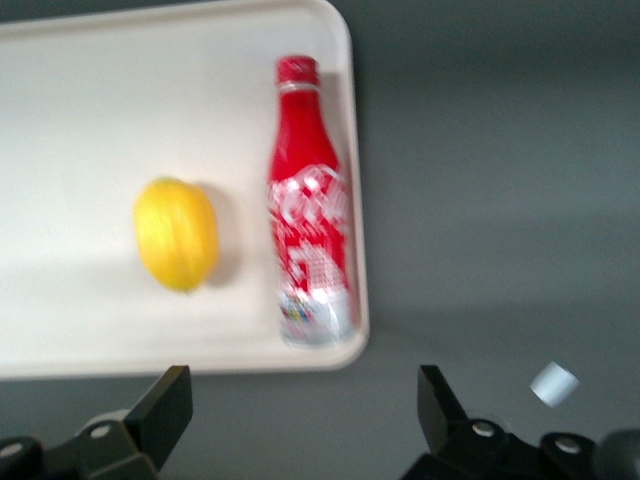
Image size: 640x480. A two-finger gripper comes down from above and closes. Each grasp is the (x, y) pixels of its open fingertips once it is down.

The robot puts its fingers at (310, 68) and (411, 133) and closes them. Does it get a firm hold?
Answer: No

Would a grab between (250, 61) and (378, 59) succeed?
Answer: No

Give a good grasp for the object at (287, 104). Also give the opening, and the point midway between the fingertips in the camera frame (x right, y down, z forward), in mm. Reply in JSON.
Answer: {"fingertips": [[260, 208], [362, 201]], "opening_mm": 72, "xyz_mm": [-9, -25, 271]}

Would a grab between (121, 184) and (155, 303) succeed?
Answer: No

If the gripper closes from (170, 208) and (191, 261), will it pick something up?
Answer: No

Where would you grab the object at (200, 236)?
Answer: [[164, 173], [196, 294]]

